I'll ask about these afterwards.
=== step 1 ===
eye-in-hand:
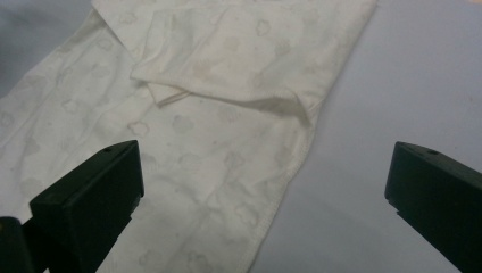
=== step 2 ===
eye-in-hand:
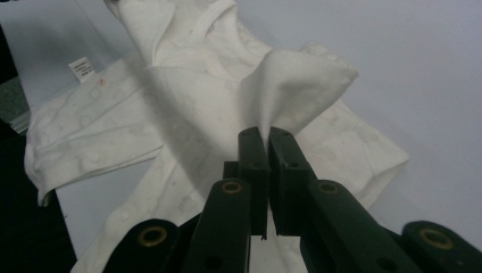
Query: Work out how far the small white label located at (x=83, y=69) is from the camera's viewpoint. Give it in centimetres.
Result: 27.5
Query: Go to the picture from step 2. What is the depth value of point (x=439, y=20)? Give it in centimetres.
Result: 24.7
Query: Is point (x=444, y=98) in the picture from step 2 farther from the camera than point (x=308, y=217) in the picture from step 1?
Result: Yes.
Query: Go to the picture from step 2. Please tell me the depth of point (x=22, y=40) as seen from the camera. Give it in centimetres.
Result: 33.3
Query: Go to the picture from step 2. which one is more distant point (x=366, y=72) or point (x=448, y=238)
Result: point (x=366, y=72)
